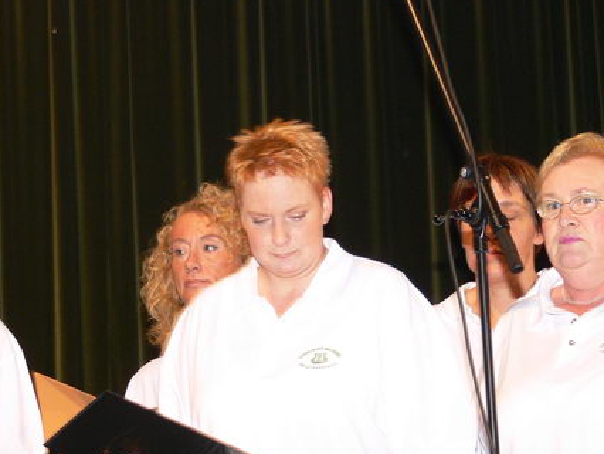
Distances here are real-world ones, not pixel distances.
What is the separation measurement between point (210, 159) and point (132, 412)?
278 centimetres

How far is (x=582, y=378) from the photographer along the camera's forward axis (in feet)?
9.06

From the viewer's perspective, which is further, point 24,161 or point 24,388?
point 24,161

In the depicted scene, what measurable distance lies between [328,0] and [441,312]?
7.69 feet

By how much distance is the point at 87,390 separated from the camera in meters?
4.79

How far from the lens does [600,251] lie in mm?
2897

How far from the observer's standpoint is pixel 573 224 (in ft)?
9.62

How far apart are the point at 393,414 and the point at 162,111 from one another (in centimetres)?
272

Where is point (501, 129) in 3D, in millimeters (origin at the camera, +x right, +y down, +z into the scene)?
(888, -433, 5519)

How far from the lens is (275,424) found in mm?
2575

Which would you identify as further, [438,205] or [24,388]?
[438,205]

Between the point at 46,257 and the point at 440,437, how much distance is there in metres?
2.66

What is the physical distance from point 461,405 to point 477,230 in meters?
0.42

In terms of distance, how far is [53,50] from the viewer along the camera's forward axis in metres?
4.93

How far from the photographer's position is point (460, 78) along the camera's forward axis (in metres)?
5.52

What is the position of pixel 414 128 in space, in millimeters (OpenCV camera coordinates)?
(496, -433, 5435)

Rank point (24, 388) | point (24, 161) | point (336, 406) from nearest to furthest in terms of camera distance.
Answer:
point (336, 406) < point (24, 388) < point (24, 161)

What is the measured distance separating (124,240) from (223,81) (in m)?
0.80

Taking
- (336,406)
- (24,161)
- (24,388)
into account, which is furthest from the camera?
(24,161)

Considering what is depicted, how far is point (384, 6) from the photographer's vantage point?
5.41 m

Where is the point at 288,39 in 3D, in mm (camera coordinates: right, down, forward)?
(-58, -803, 5276)

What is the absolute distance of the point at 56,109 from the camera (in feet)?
16.1

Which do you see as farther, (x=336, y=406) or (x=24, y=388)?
(x=24, y=388)
